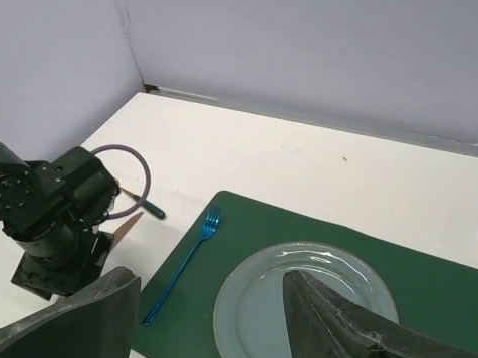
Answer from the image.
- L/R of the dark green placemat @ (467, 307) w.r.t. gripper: Right
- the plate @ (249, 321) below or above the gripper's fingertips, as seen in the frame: Below
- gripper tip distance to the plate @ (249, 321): 36.6 cm
